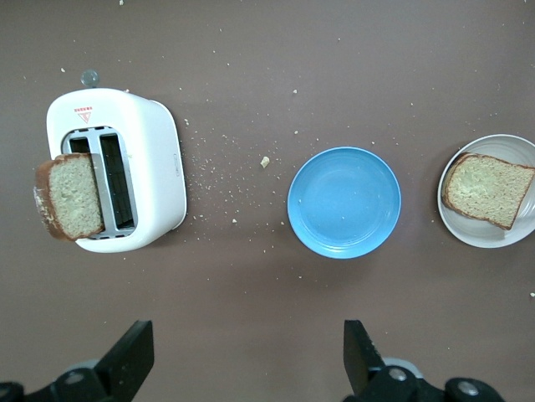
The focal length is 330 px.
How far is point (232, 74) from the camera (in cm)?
55.5
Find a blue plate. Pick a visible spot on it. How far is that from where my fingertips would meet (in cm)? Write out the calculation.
Where the fingertips would meet: at (250, 327), depth ≈ 16.4 cm
Blue plate: at (344, 197), depth ≈ 57.8 cm
Ahead = object depth - fingertip depth = 57.8 - 16.4 = 41.4 cm
Right of the fingertips ≈ 14.3 cm
Down from the fingertips ≈ -7.5 cm
Straight-line distance = sqrt(ahead^2 + right^2 + down^2) = sqrt(41.4^2 + 14.3^2 + (-7.5)^2) = 44.4 cm
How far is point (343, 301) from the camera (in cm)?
61.7
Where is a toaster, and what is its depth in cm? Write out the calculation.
Pixel: (127, 130)
Edge pixels: (104, 88), (131, 249)
Span in pixels = sqrt((131 - 104)^2 + (249 - 88)^2) = 163 px
Physical span ≈ 21.4 cm
Distance from the camera = focal length * physical span / span in pixels = 330 * 21.4 / 163 = 43.3 cm
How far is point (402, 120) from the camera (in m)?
0.559
